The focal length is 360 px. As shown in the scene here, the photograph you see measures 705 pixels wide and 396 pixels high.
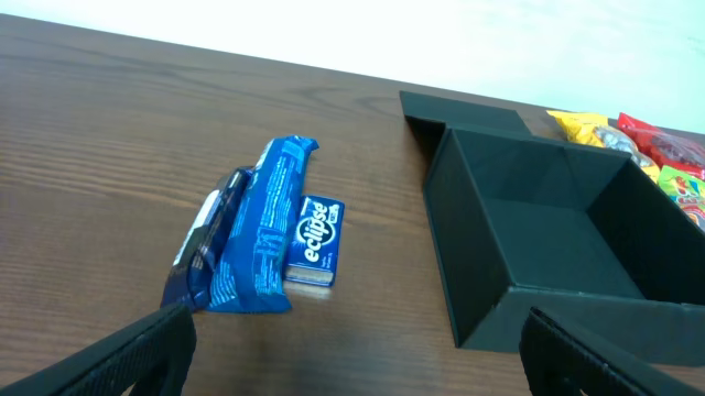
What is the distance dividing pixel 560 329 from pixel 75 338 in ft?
0.873

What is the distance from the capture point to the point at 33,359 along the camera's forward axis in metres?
0.207

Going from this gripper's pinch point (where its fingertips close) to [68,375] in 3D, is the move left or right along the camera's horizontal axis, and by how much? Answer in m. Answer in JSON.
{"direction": "left", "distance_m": 0.046}

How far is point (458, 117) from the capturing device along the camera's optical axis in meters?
0.541

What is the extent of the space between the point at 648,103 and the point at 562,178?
44.8 centimetres

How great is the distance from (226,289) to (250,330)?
0.033 metres

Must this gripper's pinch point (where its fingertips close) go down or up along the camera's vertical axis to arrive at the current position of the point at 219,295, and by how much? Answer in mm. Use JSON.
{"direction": "down", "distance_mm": 31}

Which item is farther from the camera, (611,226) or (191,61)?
(191,61)

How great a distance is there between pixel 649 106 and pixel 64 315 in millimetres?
884

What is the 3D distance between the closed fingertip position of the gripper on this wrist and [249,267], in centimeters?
15.8

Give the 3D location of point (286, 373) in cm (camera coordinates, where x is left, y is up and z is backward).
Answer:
(4.3, -11.2, -22.7)

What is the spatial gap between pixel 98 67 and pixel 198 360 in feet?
1.419

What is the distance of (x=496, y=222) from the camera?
37.1cm

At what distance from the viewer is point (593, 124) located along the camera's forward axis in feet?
1.721

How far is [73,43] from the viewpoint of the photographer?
1.629ft

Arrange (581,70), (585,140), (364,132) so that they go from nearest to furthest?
(364,132) → (585,140) → (581,70)

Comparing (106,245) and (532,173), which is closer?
(106,245)

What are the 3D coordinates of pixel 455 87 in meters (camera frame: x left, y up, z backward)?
(-0.175, 0.194, -0.622)

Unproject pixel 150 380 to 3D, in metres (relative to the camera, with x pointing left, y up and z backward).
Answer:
(0.047, -0.042, -0.081)

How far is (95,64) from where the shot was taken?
0.467 meters

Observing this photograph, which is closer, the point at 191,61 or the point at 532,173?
the point at 532,173

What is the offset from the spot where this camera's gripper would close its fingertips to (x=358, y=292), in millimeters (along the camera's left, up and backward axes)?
(-4, -40, -186)

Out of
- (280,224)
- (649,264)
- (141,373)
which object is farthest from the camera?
(649,264)

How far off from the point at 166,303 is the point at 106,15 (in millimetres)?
528

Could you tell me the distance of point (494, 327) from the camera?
0.237m

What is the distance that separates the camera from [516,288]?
0.682ft

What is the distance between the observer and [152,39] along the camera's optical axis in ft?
1.828
